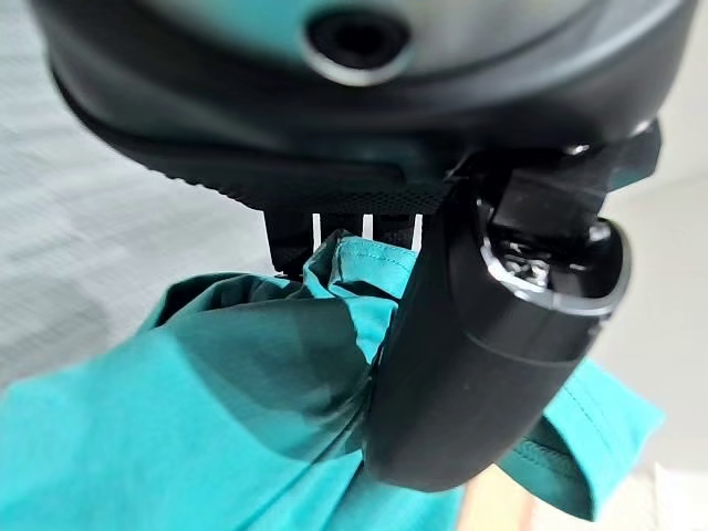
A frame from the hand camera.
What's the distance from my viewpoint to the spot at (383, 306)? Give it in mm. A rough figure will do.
102
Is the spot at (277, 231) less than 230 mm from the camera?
Yes
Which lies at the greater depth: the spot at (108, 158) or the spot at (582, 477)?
spot at (108, 158)
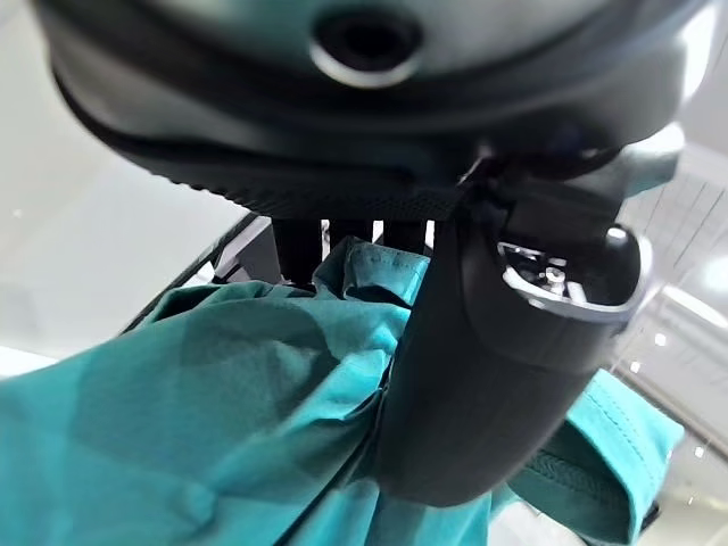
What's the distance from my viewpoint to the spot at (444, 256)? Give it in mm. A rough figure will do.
68
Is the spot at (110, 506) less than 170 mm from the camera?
Yes
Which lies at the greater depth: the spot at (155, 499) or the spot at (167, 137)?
spot at (155, 499)
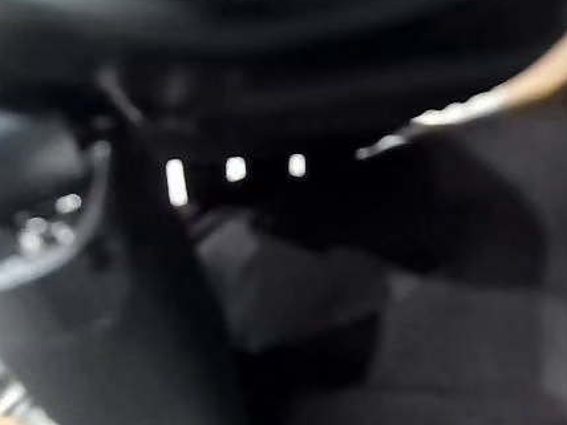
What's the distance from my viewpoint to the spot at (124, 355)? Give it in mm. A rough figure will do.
60
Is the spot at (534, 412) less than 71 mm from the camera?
No
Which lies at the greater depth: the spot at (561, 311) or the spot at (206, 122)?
spot at (561, 311)
